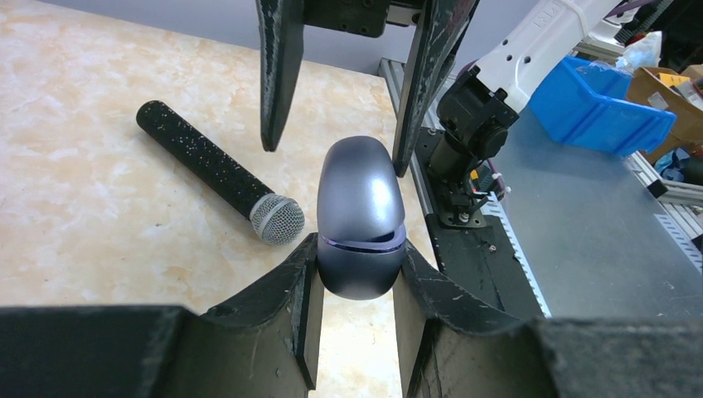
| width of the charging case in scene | 28 mm |
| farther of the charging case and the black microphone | The black microphone |
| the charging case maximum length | 56 mm |
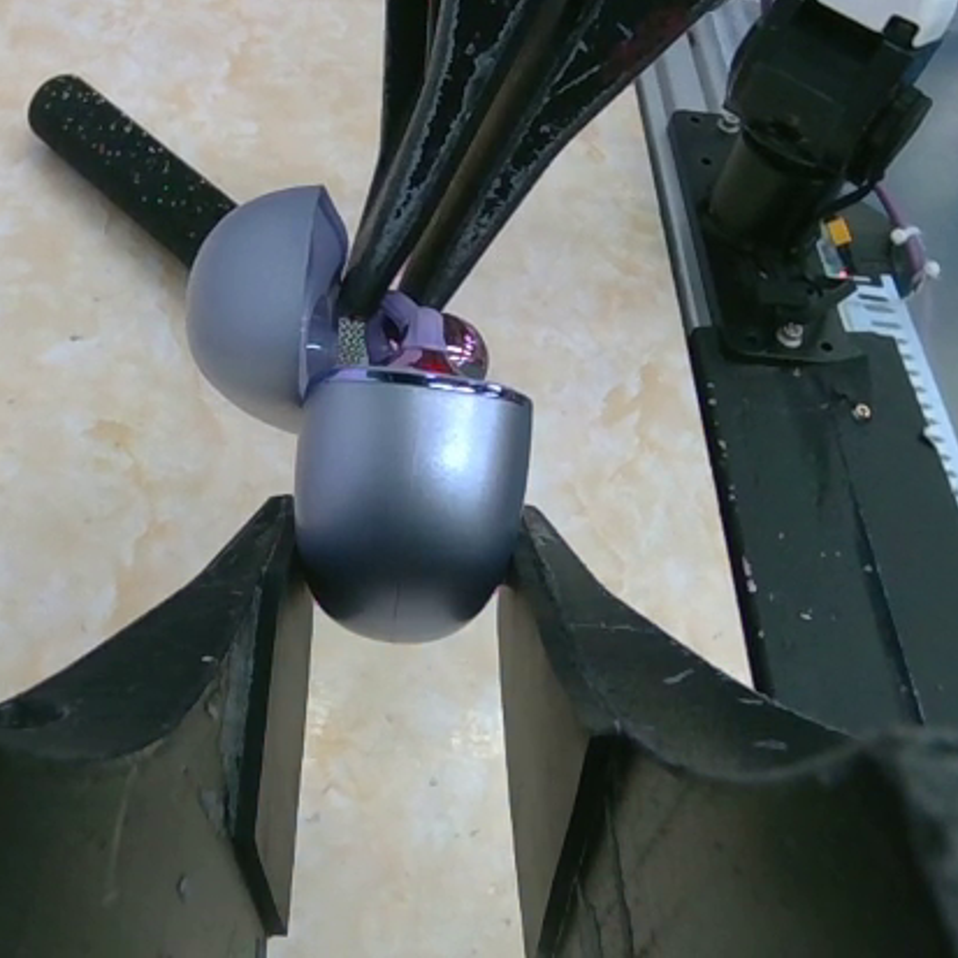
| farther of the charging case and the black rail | The black rail |
